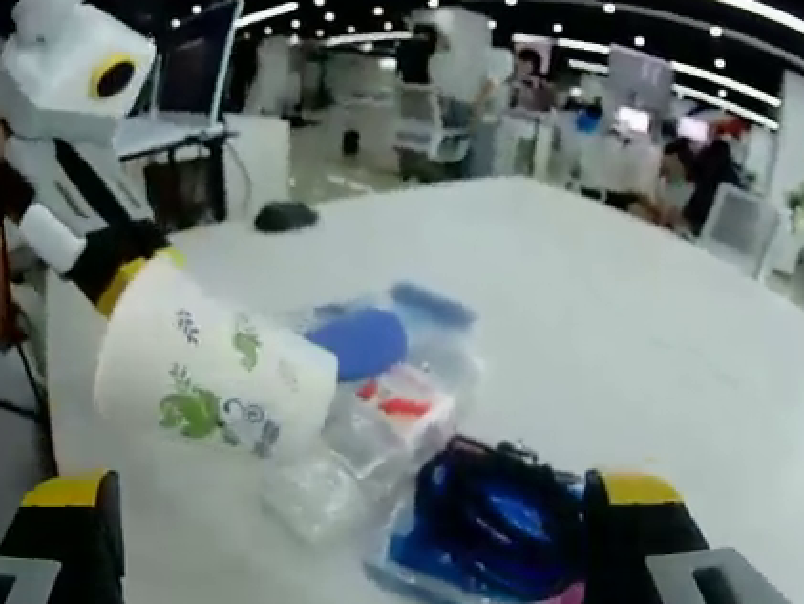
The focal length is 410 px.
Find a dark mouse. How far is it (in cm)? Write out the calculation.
Location: (277, 216)
Endpoints: (256, 216), (317, 216)
Apparent size = 317 - 256 = 61 px
Actual size ~ 9.3 cm
Depth = focal length * actual size / apparent size = 410 * 9.3 / 61 = 62.5 cm
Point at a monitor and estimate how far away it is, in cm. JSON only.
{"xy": [197, 48], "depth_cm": 62.9}
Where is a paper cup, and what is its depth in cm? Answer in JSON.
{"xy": [197, 369], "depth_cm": 12.6}
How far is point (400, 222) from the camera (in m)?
0.64
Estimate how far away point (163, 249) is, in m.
0.19
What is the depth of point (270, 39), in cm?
412.8
